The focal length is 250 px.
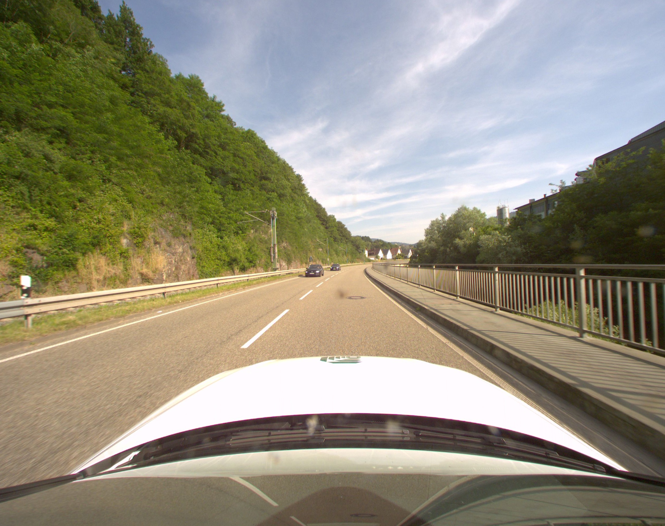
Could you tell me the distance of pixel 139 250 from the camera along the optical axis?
1896cm

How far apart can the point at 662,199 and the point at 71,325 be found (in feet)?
131

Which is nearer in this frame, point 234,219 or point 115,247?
point 115,247

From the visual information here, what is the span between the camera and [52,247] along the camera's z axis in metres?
13.2

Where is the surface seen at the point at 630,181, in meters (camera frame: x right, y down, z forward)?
(28.94, -7.82, 24.57)

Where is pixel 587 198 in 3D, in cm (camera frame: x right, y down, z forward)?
(3069, -758, 3053)

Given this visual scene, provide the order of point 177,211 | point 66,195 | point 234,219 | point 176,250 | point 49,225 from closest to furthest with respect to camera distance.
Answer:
point 49,225, point 66,195, point 176,250, point 177,211, point 234,219

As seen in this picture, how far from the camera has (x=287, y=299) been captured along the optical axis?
10.6 meters

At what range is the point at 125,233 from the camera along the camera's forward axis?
17.9 m

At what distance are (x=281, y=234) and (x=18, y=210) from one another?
136 ft

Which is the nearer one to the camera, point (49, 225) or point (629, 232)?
point (49, 225)

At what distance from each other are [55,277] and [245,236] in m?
25.6

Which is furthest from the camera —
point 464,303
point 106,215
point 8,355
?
point 106,215

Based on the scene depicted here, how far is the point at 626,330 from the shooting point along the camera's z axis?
11.4ft

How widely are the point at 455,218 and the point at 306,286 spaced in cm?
4554

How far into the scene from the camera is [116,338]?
5.19 meters

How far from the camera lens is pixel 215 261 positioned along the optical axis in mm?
29779

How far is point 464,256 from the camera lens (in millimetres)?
46460

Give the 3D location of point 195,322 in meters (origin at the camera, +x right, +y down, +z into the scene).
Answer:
(-3.79, 1.60, 6.66)

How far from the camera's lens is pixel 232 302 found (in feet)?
32.2

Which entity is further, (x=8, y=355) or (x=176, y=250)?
(x=176, y=250)

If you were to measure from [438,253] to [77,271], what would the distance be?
206 ft

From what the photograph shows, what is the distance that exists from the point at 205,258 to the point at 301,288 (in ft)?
62.6
